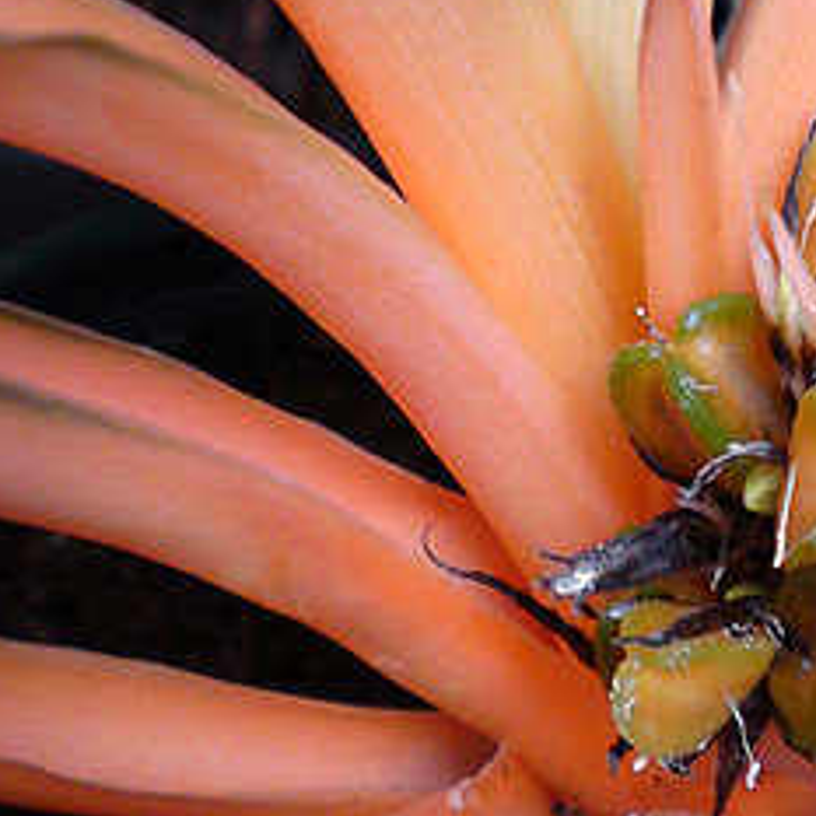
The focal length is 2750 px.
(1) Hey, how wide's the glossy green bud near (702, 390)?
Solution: 1.2 centimeters
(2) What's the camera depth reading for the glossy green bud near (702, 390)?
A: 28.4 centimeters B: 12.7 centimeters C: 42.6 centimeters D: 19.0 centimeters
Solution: D
